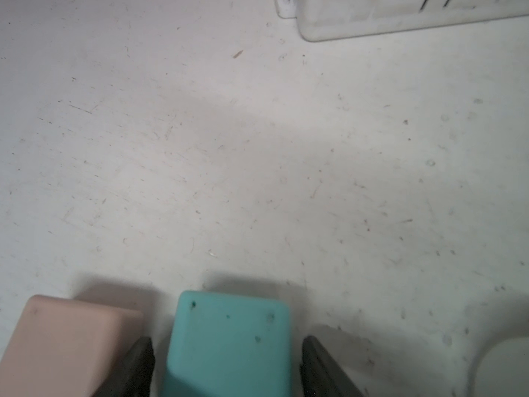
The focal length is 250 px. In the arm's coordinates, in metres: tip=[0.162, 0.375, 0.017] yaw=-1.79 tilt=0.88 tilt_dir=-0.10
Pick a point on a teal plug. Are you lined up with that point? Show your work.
Teal plug: at (227, 357)
Going straight down, the gripper lands at: (224, 348)
Offset right in the picture ≈ 0.003 m
Offset up in the picture ≈ 0.000 m
Picture right, in the arm's axes = (cos(yaw), sin(yaw)) = (cos(-1.79), sin(-1.79)) = (-0.217, -0.976)
Picture up, in the arm's axes = (-sin(yaw), cos(yaw)) = (0.976, -0.217)
Move = offset right × picture right + offset up × picture up = 0.003 × (-0.217, -0.976) + 0.000 × (0.976, -0.217) = (-0.001, -0.003) m
New position = tip + move = (0.162, 0.375) + (-0.001, -0.003) = (0.161, 0.372) m
Length of the move = √((-0.001)² + (-0.003)²) = 0.003 m
Lined up (within 0.02 m)? 0.003 < 0.02, so yes
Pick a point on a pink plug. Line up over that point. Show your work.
Pink plug: at (66, 353)
Going straight down, the gripper lands at: (224, 348)
Offset right in the picture ≈ -0.052 m
Offset up in the picture ≈ 0.000 m
Picture right, in the arm's axes = (cos(yaw), sin(yaw)) = (cos(-1.79), sin(-1.79)) = (-0.217, -0.976)
Picture up, in the arm's axes = (-sin(yaw), cos(yaw)) = (0.976, -0.217)
Move = offset right × picture right + offset up × picture up = -0.052 × (-0.217, -0.976) + 0.000 × (0.976, -0.217) = (0.011, 0.051) m
New position = tip + move = (0.162, 0.375) + (0.011, 0.051) = (0.173, 0.426) m
Length of the move = √(0.011² + 0.051²) = 0.052 m
Lined up before moving (within 0.02 m)? 0.052 ≥ 0.02, so no
